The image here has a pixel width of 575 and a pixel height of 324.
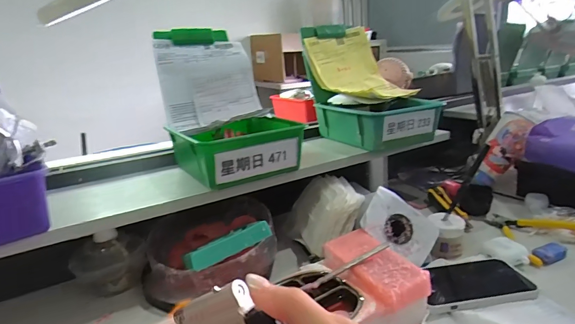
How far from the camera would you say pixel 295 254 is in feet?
1.858

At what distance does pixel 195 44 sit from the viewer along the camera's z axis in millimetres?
608

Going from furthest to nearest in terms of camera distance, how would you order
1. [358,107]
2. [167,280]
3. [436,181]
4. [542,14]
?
1. [542,14]
2. [436,181]
3. [358,107]
4. [167,280]

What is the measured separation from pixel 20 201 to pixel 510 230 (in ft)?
2.235

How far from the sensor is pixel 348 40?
772 millimetres

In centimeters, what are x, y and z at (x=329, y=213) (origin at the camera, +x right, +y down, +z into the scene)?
(6.0, 7.5, 52.8)

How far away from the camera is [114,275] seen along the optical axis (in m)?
0.487

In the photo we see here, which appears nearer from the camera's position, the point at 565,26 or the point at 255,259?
the point at 255,259

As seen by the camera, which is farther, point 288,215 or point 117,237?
point 288,215

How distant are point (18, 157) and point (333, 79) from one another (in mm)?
533

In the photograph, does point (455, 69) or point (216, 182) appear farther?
point (455, 69)

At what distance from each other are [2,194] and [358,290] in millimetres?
359

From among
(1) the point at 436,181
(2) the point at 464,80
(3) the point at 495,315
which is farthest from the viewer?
(2) the point at 464,80

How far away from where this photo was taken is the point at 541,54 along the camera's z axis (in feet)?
3.645

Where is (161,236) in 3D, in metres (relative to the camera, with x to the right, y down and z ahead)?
(-0.194, 0.115, 0.560)

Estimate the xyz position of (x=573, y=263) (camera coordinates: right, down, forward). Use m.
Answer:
(0.443, 0.156, 0.564)

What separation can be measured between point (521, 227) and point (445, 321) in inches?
12.04

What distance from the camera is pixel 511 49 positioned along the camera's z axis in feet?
4.172

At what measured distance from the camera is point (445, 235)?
0.531 meters

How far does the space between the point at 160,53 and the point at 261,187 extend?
269 millimetres

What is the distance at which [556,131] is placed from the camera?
0.727 metres

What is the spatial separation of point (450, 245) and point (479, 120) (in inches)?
17.27

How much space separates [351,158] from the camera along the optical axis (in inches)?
22.60
